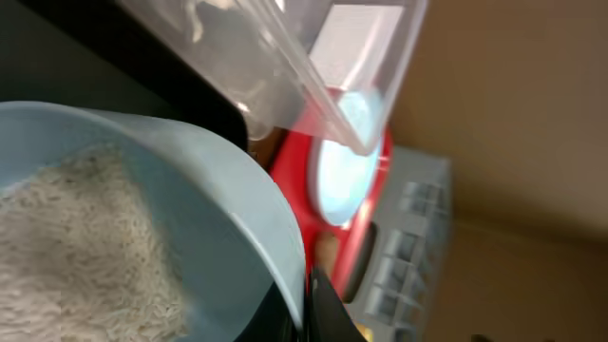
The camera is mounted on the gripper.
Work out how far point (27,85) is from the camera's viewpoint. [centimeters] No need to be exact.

13

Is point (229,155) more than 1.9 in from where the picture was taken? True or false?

true

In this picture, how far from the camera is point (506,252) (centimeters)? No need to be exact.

103

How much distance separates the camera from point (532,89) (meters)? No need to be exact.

0.50

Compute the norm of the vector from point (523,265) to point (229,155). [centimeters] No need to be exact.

120

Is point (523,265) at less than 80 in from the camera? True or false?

true

